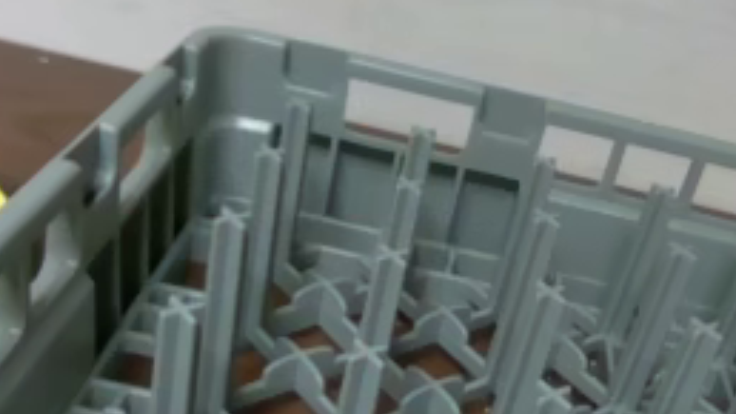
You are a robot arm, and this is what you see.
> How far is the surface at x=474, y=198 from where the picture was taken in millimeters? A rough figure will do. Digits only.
441
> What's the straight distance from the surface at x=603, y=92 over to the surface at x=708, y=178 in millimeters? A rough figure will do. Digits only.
94
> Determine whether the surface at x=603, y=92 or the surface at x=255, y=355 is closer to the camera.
surface at x=255, y=355
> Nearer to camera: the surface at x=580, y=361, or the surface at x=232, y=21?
surface at x=580, y=361
